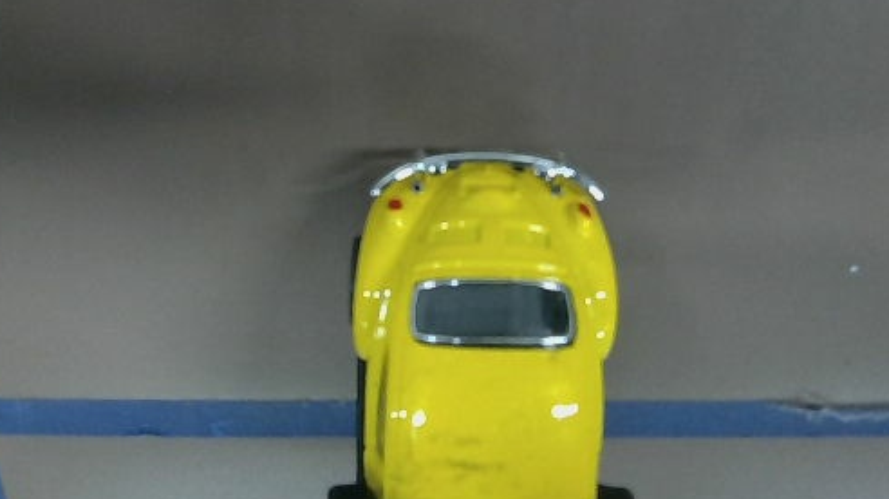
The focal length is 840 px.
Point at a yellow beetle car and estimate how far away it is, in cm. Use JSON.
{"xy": [485, 266], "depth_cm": 13.5}
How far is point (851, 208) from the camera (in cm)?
16.9
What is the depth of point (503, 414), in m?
0.134
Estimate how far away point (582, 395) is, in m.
0.136
